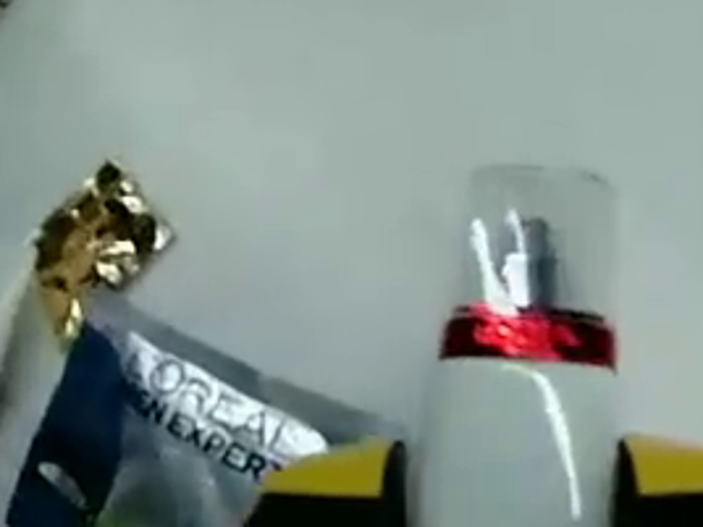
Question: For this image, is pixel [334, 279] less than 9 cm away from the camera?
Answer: Nope

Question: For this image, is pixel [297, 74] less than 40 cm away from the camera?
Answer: Yep

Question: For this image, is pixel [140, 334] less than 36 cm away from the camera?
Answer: Yep

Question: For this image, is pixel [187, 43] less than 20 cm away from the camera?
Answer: Nope

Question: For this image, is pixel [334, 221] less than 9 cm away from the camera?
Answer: Nope

